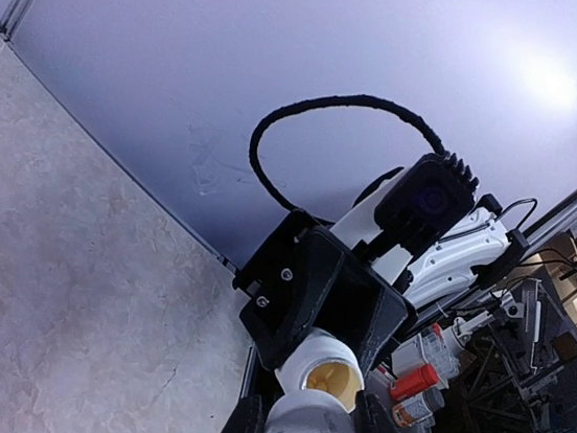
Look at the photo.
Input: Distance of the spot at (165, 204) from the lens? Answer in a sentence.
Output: The distance between the lens and the spot at (165, 204) is 66.5 cm.
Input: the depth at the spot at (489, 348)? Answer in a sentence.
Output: The camera sees the spot at (489, 348) at a depth of 330.7 cm.
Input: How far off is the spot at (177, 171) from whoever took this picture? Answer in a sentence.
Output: The depth of the spot at (177, 171) is 64.1 cm.
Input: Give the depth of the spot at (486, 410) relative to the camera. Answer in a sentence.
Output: The spot at (486, 410) has a depth from the camera of 278.0 cm.
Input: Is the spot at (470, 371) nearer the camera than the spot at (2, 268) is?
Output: No
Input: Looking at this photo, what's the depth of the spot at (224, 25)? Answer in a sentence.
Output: The camera's distance to the spot at (224, 25) comes out to 52.6 cm.
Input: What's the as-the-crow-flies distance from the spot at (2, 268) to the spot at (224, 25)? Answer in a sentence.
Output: distance from the spot at (2, 268) to the spot at (224, 25) is roughly 46.0 cm
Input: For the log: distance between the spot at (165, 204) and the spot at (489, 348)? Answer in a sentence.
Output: The Euclidean distance from the spot at (165, 204) to the spot at (489, 348) measures 379.6 cm.
